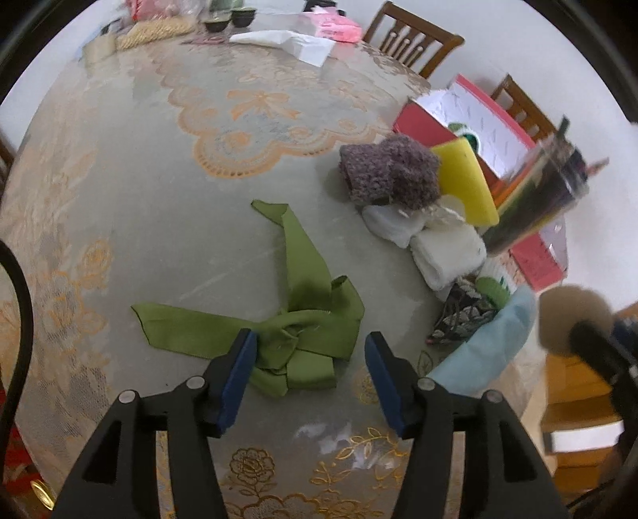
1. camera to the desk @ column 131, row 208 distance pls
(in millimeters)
Around 136 millimeters
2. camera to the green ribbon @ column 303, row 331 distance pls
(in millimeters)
Around 125 millimeters
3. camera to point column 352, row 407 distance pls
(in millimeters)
Around 125 millimeters
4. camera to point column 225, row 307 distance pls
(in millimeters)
Around 130 millimeters
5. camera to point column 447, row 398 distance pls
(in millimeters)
Around 65 millimeters
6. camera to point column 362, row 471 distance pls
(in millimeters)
Around 110 millimeters
